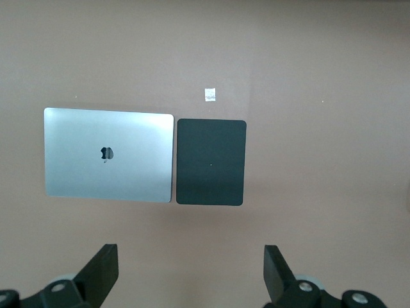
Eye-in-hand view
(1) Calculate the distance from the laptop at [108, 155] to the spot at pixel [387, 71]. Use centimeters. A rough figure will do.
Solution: 68 centimeters.
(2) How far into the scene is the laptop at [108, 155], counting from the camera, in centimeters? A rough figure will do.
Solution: 59 centimeters.
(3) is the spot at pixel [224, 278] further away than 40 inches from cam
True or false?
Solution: False.
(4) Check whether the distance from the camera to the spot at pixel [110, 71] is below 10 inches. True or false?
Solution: False.
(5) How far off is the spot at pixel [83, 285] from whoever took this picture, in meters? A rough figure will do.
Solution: 0.11 meters.
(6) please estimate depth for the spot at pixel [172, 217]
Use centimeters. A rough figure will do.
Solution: 61 centimeters.
